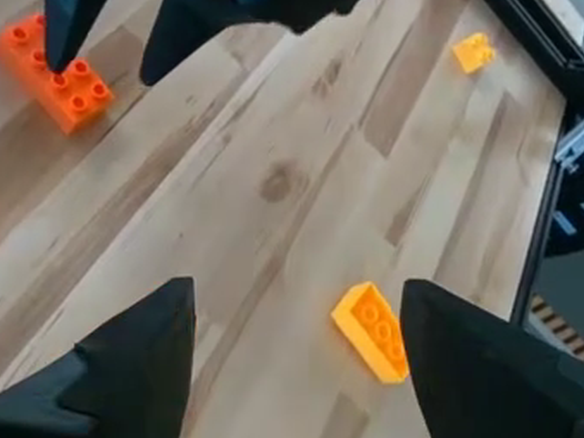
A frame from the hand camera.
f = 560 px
From the end effector fingertips to the red-orange block seen at (71, 93) it is 25.5 centimetres.
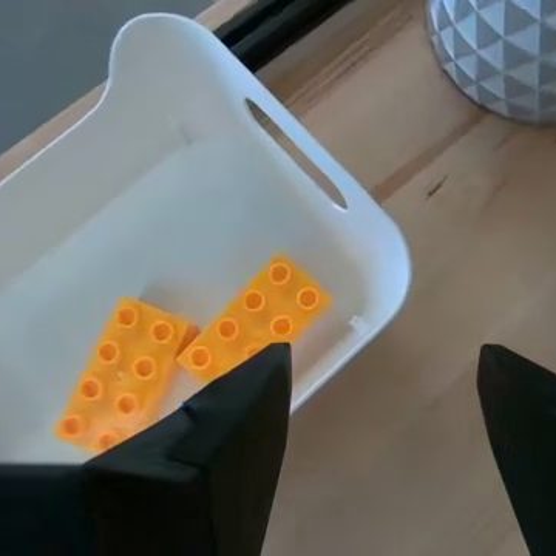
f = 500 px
From the end effector fingertips to the yellow-orange block seen at (130, 372) it is 14.1 centimetres.
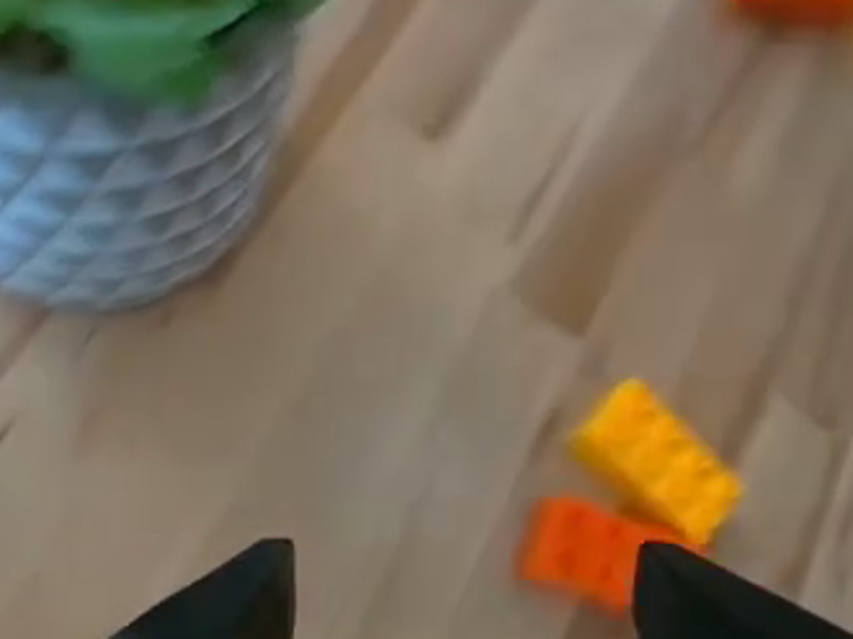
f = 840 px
From the end effector fingertips to the red-orange block seen at (583, 542) it is 20.5 centimetres.
